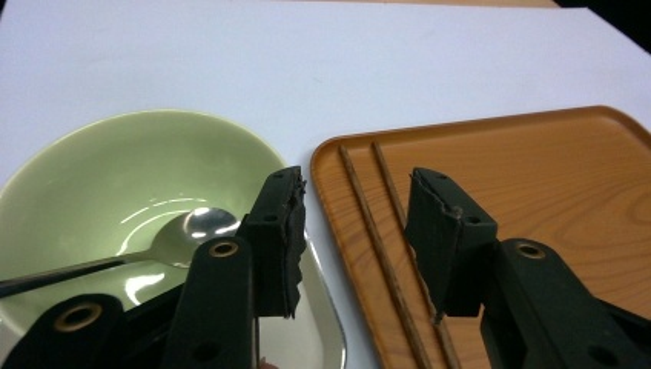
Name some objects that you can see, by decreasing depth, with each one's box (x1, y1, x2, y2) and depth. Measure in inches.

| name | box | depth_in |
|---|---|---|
| brown wooden tray | [312, 106, 651, 367] | 11.6 |
| wooden chopstick | [372, 141, 461, 369] | 7.4 |
| metal spoon | [0, 208, 240, 298] | 6.9 |
| green bowl | [0, 111, 284, 341] | 6.8 |

